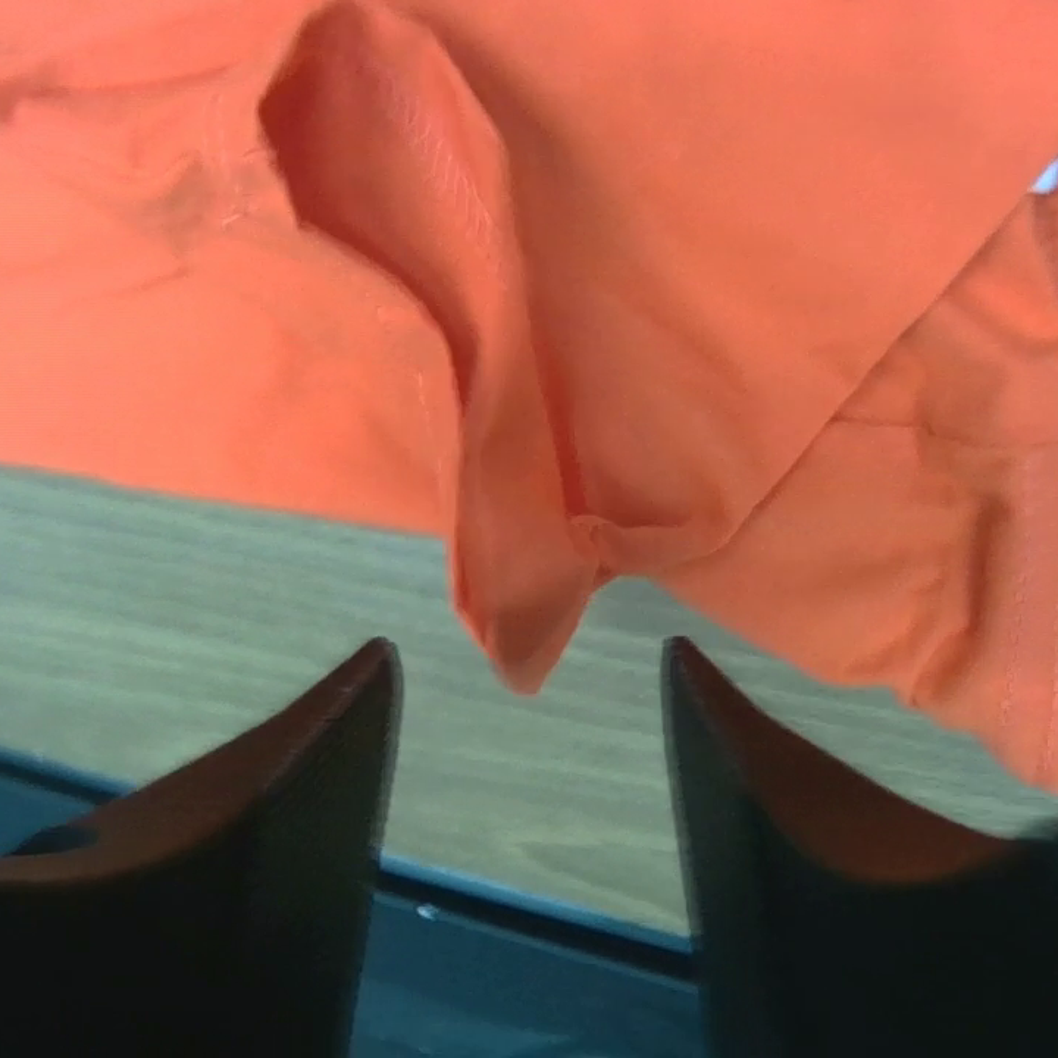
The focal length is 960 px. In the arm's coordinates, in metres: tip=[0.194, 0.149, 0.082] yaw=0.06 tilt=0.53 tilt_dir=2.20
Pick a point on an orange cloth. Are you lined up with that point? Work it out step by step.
Orange cloth: at (595, 288)
Where the gripper would land: (623, 522)
Offset right in the picture ≈ -0.008 m
Offset up in the picture ≈ 0.046 m
Picture right, in the arm's axes = (cos(yaw), sin(yaw)) = (cos(0.06), sin(0.06)) = (0.998, 0.060)
Picture up, in the arm's axes = (-sin(yaw), cos(yaw)) = (-0.060, 0.998)
Move = offset right · picture right + offset up · picture up = -0.008 · (0.998, 0.060) + 0.046 · (-0.060, 0.998) = (-0.011, 0.045) m
Goal = tip + move = (0.194, 0.149) + (-0.011, 0.045) = (0.183, 0.194) m
Length of the move = √((-0.011)² + 0.045²) = 0.046 m
Lined up (within 0.02 m)? 0.046 ≥ 0.02, so no
